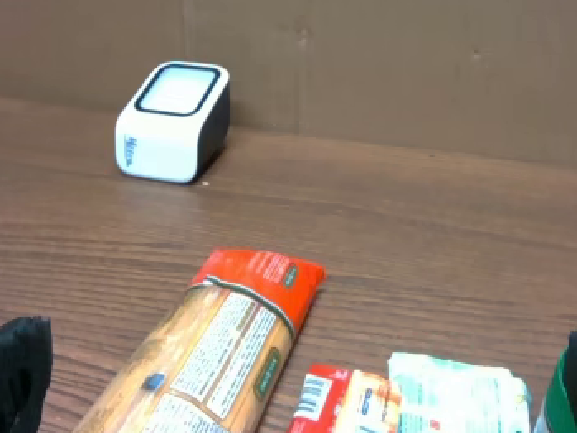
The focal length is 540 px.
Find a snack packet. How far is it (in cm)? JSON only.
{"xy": [181, 402], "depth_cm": 25.8}
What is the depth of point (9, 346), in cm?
8.3
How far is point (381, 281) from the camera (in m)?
0.404
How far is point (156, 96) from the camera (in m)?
0.548
